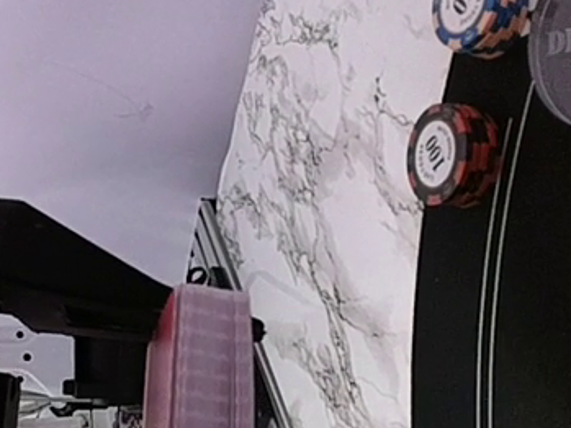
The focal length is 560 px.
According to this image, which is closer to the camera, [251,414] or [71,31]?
[251,414]

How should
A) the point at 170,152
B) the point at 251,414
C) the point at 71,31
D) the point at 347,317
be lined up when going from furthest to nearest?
the point at 170,152 → the point at 71,31 → the point at 347,317 → the point at 251,414

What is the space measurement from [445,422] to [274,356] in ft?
0.670

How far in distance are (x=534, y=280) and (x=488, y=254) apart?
0.026m

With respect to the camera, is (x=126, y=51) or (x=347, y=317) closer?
(x=347, y=317)

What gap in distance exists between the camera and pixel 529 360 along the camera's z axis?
0.578ft

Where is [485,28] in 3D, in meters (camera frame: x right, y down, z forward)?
(0.072, -0.068, 0.189)

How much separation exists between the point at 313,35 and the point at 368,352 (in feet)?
0.724

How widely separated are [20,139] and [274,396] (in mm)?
388

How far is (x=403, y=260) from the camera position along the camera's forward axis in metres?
0.261

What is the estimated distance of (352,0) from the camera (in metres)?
0.329

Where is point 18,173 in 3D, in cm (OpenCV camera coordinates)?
(-29.6, -5.0, 58.1)

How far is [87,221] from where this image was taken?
643 mm

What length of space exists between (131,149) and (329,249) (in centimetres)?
34.6

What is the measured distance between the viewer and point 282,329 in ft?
1.294

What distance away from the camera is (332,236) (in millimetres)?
333

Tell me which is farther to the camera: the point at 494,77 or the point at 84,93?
the point at 84,93

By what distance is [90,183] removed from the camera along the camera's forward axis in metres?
0.617

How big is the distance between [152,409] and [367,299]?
18.8 cm

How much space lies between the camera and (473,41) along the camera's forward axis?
19.5 cm

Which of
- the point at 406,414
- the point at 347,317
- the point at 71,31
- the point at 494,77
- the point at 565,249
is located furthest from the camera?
the point at 71,31

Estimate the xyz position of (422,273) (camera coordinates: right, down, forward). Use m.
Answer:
(0.060, 0.025, 0.242)

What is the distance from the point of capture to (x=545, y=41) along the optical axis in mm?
171
